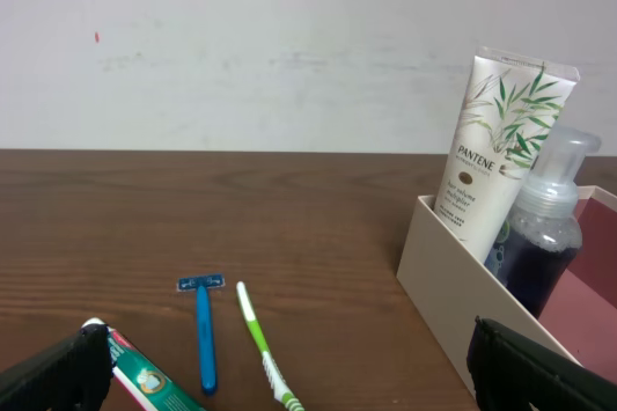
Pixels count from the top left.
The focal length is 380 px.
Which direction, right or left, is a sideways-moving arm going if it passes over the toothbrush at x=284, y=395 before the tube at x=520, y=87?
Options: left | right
right
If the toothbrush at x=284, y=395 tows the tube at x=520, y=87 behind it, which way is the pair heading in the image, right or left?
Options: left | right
left
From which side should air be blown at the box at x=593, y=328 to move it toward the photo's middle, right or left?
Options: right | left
right
